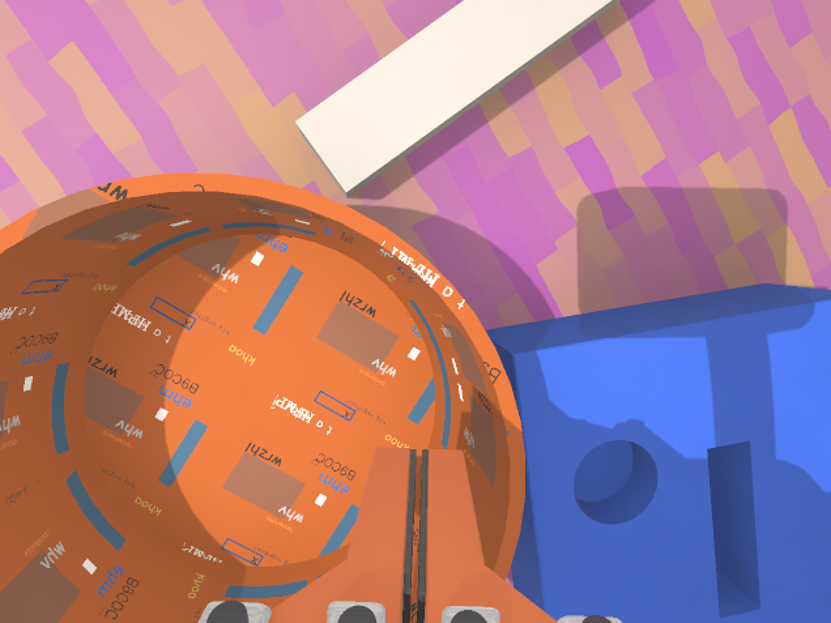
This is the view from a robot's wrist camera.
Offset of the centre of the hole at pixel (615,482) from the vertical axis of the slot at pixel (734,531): 0.041 m
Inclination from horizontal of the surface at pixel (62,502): 78 degrees
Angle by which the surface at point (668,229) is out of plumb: 90 degrees
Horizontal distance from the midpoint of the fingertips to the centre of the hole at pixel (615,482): 0.068 m
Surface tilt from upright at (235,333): 90 degrees
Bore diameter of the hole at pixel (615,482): 0.025 m
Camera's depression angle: 80 degrees
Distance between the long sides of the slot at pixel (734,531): 0.013 m
